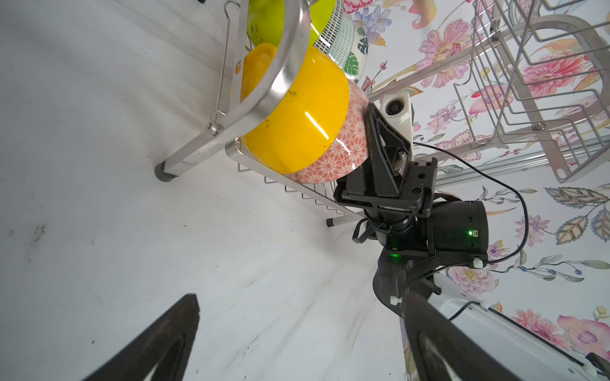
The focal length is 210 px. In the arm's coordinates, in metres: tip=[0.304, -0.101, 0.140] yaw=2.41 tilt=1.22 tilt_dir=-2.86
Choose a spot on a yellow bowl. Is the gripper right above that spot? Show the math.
Yellow bowl: pixel (295, 135)
Where the gripper would land: (156, 306)
Gap right in the picture ≈ 0.017 m
Gap up in the picture ≈ 0.108 m
Picture right, in the arm's axes = (cos(yaw), sin(yaw)) = (cos(2.41), sin(2.41)) = (-0.744, 0.668)
Picture up, in the arm's axes = (-sin(yaw), cos(yaw)) = (-0.668, -0.744)
Move = gap right × picture right + gap up × picture up = 0.017 × (-0.744, 0.668) + 0.108 × (-0.668, -0.744) = (-0.085, -0.069) m
New position = tip + move = (0.304, -0.101) + (-0.085, -0.069) = (0.219, -0.170) m
Distance to move = √((-0.085)² + (-0.069)²) = 0.109 m
Lined up (within 0.02 m)? 0.109 ≥ 0.02, so no
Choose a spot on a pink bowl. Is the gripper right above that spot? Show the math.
Pink bowl: pixel (346, 154)
Where the gripper would land: (156, 306)
Gap right in the picture ≈ 0.065 m
Gap up in the picture ≈ 0.111 m
Picture right, in the arm's axes = (cos(yaw), sin(yaw)) = (cos(2.41), sin(2.41)) = (-0.744, 0.668)
Picture up, in the arm's axes = (-sin(yaw), cos(yaw)) = (-0.668, -0.744)
Move = gap right × picture right + gap up × picture up = 0.065 × (-0.744, 0.668) + 0.111 × (-0.668, -0.744) = (-0.123, -0.039) m
New position = tip + move = (0.304, -0.101) + (-0.123, -0.039) = (0.181, -0.140) m
Distance to move = √((-0.123)² + (-0.039)²) = 0.129 m
Lined up (within 0.02 m)? 0.129 ≥ 0.02, so no
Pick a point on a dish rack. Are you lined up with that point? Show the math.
Dish rack: pixel (233, 122)
Where the gripper would land: (156, 306)
Gap right in the picture ≈ -0.027 m (measured in the arm's xy plane; from this camera angle, the point appears right of the landing spot)
Gap up in the picture ≈ 0.095 m
Picture right, in the arm's axes = (cos(yaw), sin(yaw)) = (cos(2.41), sin(2.41)) = (-0.744, 0.668)
Picture up, in the arm's axes = (-sin(yaw), cos(yaw)) = (-0.668, -0.744)
Move = gap right × picture right + gap up × picture up = -0.027 × (-0.744, 0.668) + 0.095 × (-0.668, -0.744) = (-0.043, -0.089) m
New position = tip + move = (0.304, -0.101) + (-0.043, -0.089) = (0.261, -0.190) m
Distance to move = √((-0.043)² + (-0.089)²) = 0.099 m
Lined up (within 0.02 m)? 0.099 ≥ 0.02, so no
